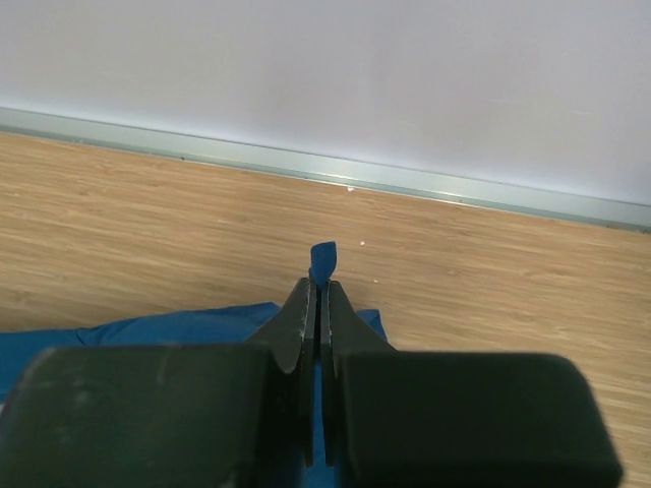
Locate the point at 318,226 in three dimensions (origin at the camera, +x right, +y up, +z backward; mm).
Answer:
(-8, 16, -376)

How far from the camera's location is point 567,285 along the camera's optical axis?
35.1 cm

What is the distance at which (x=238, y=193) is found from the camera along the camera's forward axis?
390mm

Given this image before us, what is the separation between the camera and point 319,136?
0.393m

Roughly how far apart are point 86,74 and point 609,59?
436 millimetres

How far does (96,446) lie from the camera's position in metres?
0.030

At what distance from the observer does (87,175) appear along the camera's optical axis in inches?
15.79

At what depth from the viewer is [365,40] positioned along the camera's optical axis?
285mm

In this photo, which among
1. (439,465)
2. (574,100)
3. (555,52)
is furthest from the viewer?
(574,100)

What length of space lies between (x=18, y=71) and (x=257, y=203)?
275mm

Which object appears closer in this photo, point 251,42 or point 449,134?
point 251,42

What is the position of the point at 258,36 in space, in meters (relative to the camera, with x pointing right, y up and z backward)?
(-0.051, 0.157, -0.298)

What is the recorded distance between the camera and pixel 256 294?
0.357 meters

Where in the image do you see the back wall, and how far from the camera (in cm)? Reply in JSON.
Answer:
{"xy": [326, 71], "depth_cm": 31.9}

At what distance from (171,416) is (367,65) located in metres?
0.316

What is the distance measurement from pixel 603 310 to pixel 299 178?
0.301 metres

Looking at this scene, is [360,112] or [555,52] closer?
[555,52]

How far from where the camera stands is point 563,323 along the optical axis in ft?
1.118
